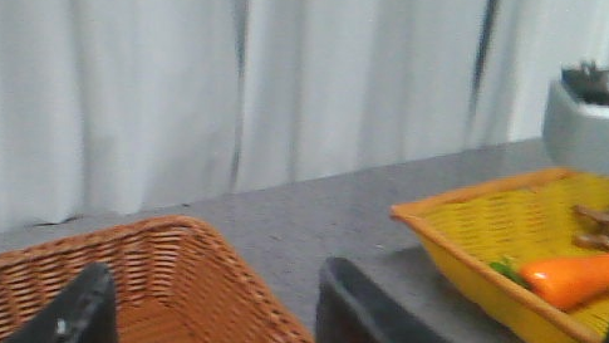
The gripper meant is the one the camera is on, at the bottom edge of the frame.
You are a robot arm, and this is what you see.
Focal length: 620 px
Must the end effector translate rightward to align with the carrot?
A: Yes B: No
A
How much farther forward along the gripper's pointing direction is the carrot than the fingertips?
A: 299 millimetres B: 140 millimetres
A
